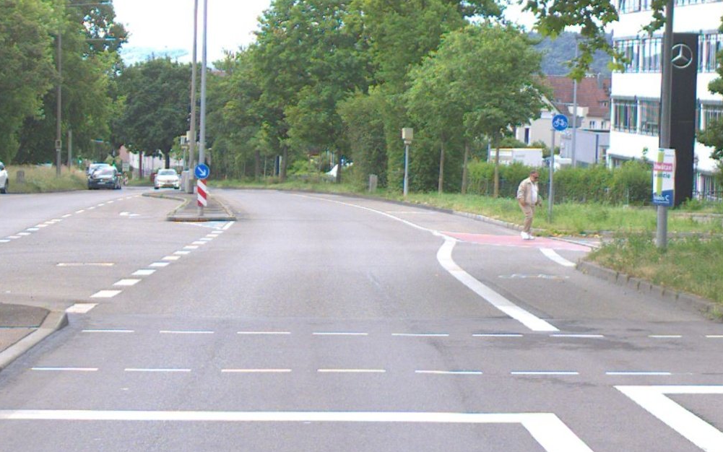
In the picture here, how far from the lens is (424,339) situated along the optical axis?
69.3ft

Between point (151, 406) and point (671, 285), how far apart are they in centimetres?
1451

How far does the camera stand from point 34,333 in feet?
68.8

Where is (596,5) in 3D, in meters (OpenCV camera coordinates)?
(3.26, -3.04, 34.42)

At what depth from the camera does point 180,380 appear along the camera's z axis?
675 inches

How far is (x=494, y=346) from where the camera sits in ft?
67.7

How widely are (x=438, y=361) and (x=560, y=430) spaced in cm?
483

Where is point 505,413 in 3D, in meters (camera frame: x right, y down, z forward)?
(0.88, 1.14, 15.14)

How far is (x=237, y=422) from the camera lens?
14.5m

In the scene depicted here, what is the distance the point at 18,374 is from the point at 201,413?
2.96 metres

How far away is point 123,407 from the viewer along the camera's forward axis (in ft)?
50.2

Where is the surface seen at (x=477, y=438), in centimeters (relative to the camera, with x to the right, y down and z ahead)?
(65, 118, 1384)

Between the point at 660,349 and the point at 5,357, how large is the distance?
552cm

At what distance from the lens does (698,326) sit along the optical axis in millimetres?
23469

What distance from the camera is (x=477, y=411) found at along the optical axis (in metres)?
15.3

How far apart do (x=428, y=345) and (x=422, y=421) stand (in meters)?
6.09

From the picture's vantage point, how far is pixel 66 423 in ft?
47.0
